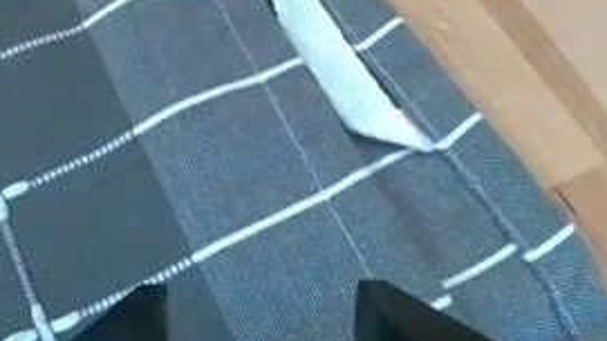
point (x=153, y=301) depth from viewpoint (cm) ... 9.3
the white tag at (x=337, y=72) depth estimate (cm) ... 17.0
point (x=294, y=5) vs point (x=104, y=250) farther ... point (x=294, y=5)
